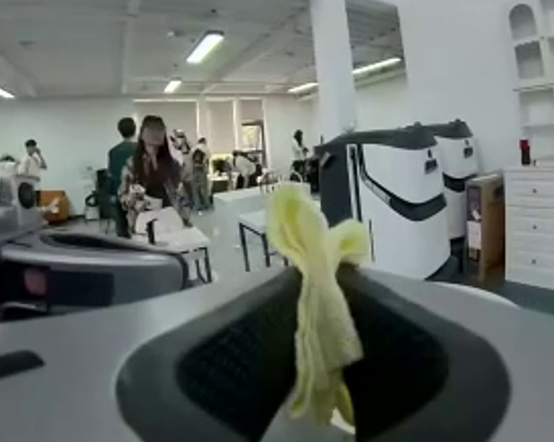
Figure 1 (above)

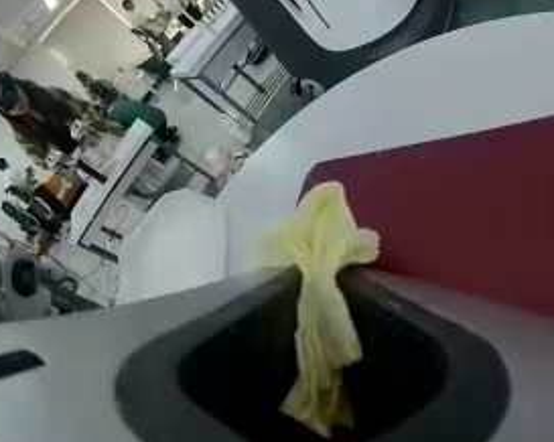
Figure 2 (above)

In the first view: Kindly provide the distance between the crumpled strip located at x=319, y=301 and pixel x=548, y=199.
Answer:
1.94 m
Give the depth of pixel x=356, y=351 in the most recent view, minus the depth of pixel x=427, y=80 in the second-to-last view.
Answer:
-2.17 m
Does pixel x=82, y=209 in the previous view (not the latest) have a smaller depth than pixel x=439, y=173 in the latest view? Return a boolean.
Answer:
false
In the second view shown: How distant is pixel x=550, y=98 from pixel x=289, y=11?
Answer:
1.06 m
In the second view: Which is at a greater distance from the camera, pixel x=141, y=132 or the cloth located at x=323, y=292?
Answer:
pixel x=141, y=132
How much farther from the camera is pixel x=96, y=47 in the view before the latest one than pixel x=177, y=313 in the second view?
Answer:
3.08 m
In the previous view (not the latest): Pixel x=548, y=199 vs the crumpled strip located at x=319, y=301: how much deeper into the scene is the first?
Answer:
1.25 m
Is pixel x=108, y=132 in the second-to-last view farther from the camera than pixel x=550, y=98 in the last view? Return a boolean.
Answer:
true
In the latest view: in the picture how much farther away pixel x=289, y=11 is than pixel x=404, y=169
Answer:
0.81 m
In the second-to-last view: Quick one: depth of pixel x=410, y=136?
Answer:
1.46 m
